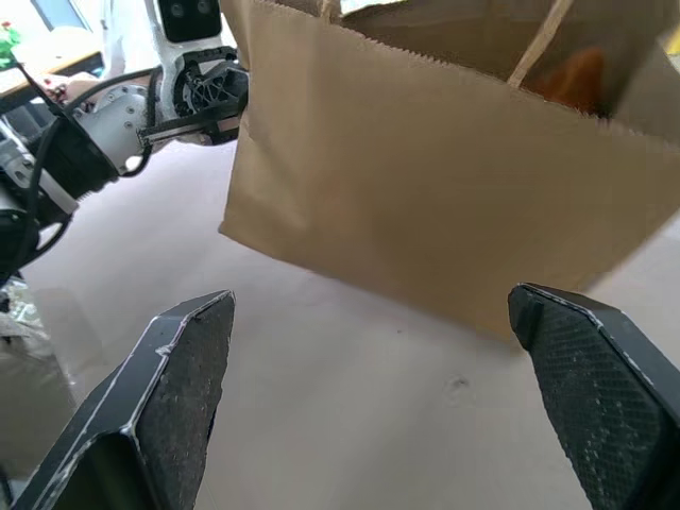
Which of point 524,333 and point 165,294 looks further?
point 165,294

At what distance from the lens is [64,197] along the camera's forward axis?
1.063 ft

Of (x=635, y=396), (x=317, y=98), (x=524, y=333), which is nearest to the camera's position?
(x=635, y=396)

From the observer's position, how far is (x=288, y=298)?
0.31 metres

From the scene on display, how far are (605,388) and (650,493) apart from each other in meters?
0.01

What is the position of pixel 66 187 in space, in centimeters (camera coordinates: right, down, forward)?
(-21.2, -5.4, 32.6)

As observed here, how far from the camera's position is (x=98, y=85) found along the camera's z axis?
0.33m

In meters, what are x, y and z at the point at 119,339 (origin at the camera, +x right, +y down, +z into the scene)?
(-0.168, 0.065, 0.324)

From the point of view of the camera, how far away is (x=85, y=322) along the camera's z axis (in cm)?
34.8

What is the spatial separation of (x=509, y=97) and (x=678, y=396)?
0.368 feet

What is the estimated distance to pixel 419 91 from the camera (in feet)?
0.51

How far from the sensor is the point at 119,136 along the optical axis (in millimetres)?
330

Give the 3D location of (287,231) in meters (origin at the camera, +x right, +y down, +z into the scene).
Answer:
(-0.027, -0.014, 0.235)

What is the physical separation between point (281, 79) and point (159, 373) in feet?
0.50

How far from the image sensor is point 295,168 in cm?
20.6

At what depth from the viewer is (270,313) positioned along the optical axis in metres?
0.30

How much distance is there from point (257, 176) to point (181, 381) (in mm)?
169

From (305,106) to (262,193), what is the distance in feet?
0.21

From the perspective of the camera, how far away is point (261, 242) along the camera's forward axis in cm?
24.6

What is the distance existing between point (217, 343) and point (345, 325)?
0.20 metres

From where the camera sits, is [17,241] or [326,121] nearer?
[326,121]

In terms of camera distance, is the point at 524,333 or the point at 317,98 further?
the point at 317,98

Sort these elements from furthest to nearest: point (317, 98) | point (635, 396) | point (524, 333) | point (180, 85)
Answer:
1. point (180, 85)
2. point (317, 98)
3. point (524, 333)
4. point (635, 396)
